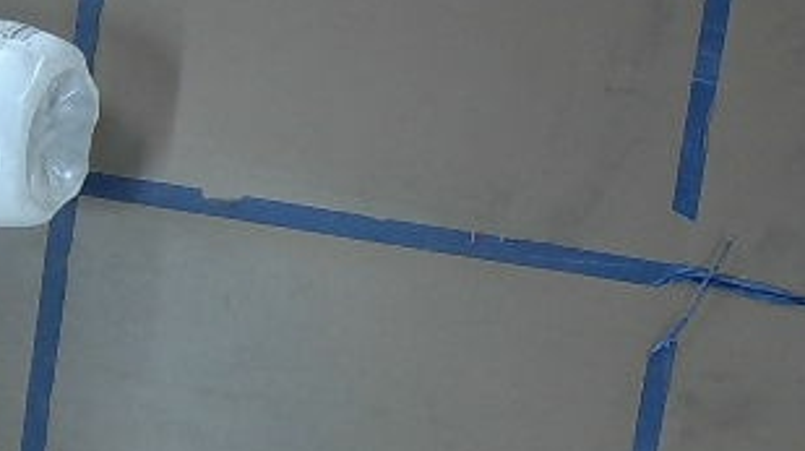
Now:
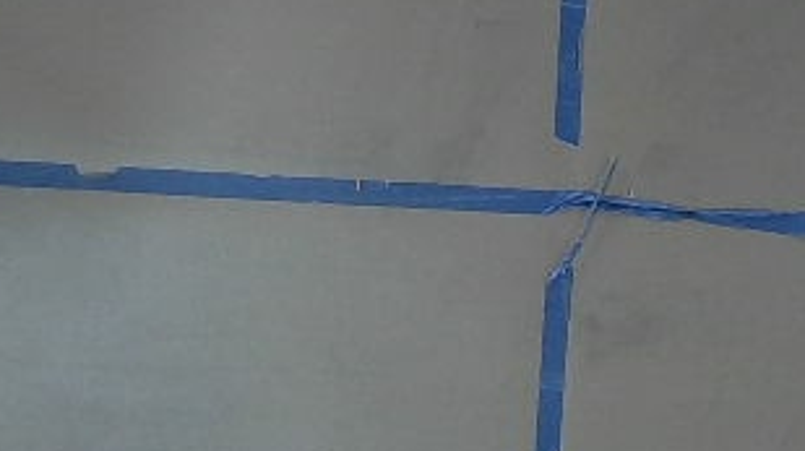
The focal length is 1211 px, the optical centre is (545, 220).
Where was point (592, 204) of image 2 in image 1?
[703, 280]
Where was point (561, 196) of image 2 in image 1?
[672, 269]
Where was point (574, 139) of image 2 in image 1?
[691, 214]
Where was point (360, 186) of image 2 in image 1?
[475, 239]
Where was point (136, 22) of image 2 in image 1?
[275, 58]
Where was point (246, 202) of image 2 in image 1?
[361, 243]
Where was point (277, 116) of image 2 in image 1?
[401, 162]
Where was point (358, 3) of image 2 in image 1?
[492, 60]
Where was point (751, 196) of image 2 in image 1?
out of view
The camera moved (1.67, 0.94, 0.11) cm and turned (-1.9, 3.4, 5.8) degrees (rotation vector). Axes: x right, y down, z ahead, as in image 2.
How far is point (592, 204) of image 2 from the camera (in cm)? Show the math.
Match in image 1: (703, 280)
Lens distortion: small
Corrected for the turn = (703, 280) rotated by (1.9, -3.4, -5.8) degrees = (634, 227)
Disparity in x = 634 - 592 = 42 px
Pixels from centre = 634 - 545 = 89 px
Depth = (focal length * move right - pixels from centre * move ahead) / disparity = (1211 * 1.67 - 89 * 0.11) / 42 = (2022.37 - 9.79) / 42 = 2012.58 / 42 = 47.9 cm
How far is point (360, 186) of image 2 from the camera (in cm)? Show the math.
Match in image 1: (475, 239)
Lens distortion: small
Corrected for the turn = (475, 239) rotated by (1.9, -3.4, -5.8) degrees = (403, 210)
Disparity in x = 403 - 360 = 43 px
Pixels from centre = 403 - 545 = -142 px
Depth = (focal length * move right - pixels from centre * move ahead) / disparity = (1211 * 1.67 - (-142) * 0.11) / 43 = (2022.37 - (-15.62)) / 43 = 2037.99 / 43 = 47.4 cm
